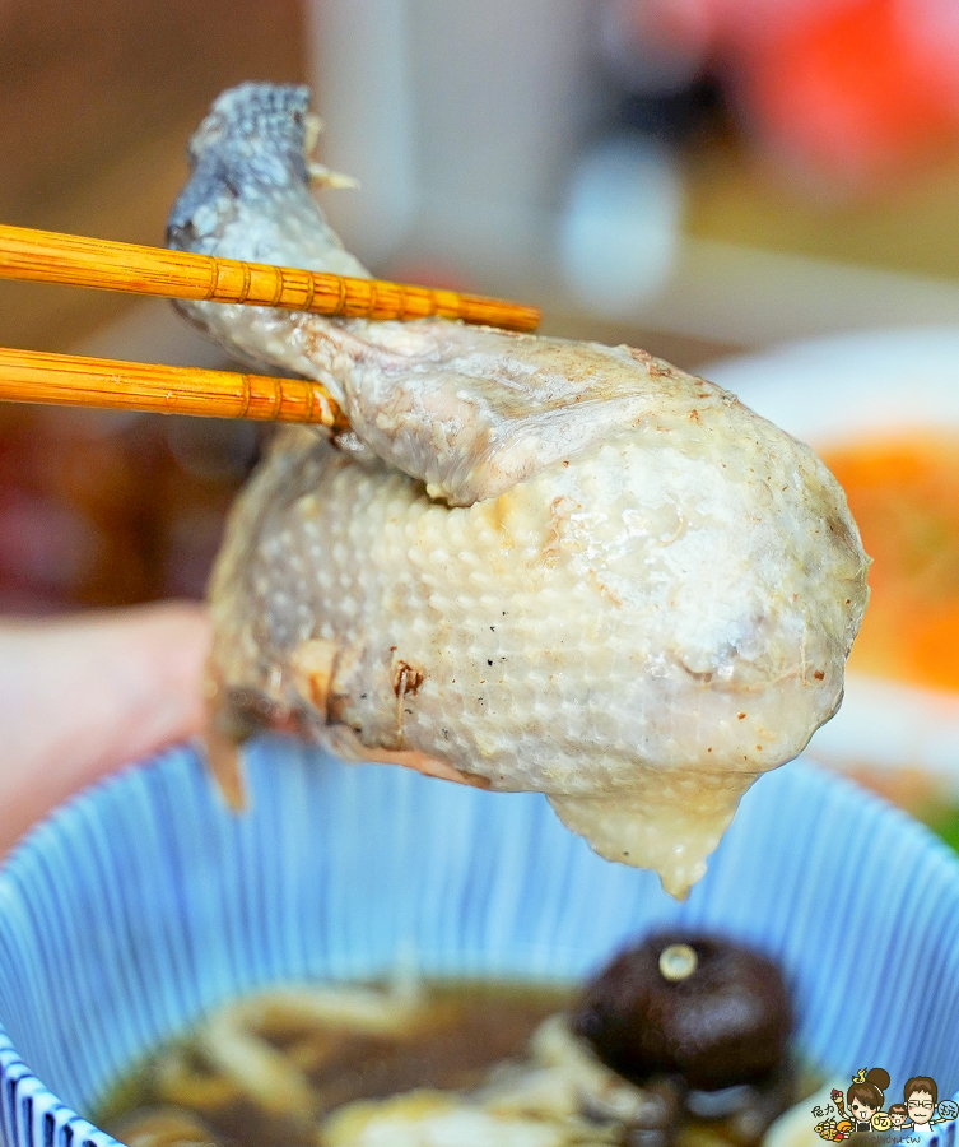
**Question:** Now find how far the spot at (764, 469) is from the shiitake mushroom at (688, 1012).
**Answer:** 0.127 m

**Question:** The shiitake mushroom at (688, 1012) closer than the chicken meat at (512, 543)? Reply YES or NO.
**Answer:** NO

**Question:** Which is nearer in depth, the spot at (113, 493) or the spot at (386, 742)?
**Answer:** the spot at (386, 742)

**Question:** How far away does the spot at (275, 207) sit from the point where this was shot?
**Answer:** 0.337 m

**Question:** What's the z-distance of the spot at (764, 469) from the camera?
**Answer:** 0.298 m

